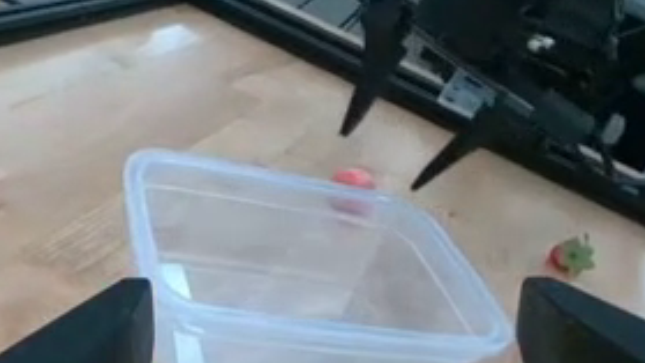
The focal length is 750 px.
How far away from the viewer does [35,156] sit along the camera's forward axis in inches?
16.35

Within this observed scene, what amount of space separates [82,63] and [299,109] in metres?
0.180

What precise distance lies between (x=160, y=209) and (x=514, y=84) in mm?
222

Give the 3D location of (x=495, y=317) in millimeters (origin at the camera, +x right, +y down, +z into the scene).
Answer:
(78, 62, 343)

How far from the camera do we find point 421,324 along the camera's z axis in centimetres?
38.0

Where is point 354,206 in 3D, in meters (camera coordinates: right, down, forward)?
(0.017, 0.014, 0.407)

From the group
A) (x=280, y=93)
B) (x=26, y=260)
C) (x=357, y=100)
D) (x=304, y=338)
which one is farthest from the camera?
(x=280, y=93)

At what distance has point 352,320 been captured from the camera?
399 millimetres

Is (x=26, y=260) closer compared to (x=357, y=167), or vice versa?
(x=26, y=260)

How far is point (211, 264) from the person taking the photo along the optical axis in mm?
391

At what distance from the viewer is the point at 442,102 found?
2.416 feet

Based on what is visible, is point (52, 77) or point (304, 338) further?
point (52, 77)

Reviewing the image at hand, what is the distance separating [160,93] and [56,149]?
5.21 inches

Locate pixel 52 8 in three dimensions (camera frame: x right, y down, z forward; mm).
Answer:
(-216, -138, 584)

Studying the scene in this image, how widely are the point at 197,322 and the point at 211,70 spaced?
0.386 meters

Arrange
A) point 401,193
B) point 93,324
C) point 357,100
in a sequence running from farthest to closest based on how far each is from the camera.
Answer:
point 401,193 → point 357,100 → point 93,324

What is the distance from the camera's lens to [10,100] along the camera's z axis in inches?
18.05

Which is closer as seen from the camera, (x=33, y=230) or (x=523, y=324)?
(x=523, y=324)

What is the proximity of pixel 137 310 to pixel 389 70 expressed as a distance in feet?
1.334

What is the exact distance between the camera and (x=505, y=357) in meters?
0.421

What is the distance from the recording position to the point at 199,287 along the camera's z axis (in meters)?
0.372

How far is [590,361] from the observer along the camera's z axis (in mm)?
88

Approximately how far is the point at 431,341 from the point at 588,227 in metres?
0.378
